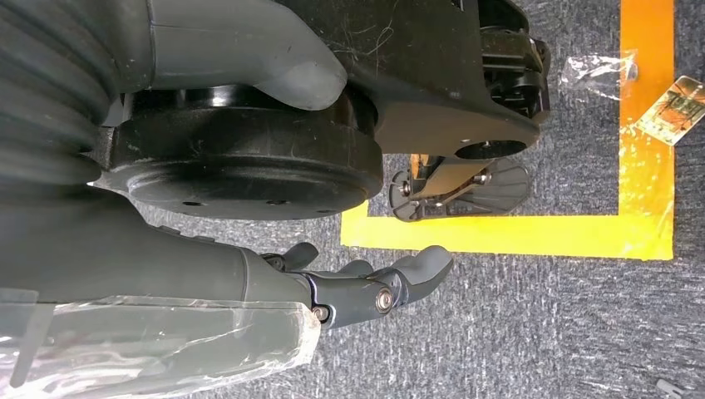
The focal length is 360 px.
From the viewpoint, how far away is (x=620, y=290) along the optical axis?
1.948ft

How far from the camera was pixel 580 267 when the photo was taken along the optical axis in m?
0.628

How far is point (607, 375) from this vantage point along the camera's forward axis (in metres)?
0.590

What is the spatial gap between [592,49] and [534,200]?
0.303m

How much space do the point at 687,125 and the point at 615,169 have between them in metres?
0.118

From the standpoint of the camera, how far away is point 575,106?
667 mm

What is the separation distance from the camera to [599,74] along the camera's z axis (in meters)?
0.654

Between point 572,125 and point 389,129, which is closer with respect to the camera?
point 389,129

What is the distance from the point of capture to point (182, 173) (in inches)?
5.09

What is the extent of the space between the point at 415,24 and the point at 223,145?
0.354ft

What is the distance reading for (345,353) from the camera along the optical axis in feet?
2.819

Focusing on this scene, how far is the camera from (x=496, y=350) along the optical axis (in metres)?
0.683

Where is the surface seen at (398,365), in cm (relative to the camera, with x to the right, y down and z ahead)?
(10.5, 35.5, 78.5)

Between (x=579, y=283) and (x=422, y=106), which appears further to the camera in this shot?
(x=579, y=283)

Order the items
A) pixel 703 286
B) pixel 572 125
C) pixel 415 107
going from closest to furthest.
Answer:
pixel 415 107 < pixel 703 286 < pixel 572 125

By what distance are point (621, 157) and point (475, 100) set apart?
1.919 ft

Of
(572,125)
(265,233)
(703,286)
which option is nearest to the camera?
(703,286)

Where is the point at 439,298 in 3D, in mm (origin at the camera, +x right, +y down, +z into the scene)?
(186, 200, 755)

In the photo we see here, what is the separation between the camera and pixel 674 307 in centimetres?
55.8

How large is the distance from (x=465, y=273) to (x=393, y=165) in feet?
0.959

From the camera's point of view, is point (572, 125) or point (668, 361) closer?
point (668, 361)

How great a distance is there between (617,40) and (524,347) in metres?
0.590

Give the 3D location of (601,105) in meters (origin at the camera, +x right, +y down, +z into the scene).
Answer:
(0.456, -0.181, 0.646)
